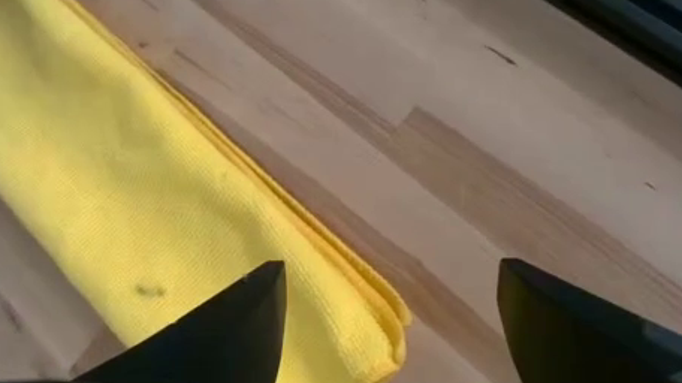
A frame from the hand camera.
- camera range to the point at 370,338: 200mm.
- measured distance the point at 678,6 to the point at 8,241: 331mm.
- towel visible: Yes.
